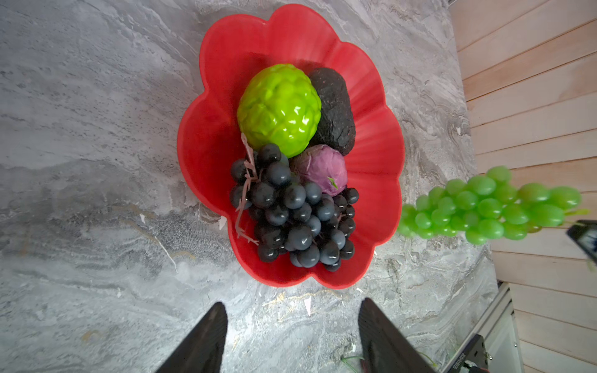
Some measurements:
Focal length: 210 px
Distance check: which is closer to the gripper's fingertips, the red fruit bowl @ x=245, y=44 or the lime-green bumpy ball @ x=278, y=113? lime-green bumpy ball
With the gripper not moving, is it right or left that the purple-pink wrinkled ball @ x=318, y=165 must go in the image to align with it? left
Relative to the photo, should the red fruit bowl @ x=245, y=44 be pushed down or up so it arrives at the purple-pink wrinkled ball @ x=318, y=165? down
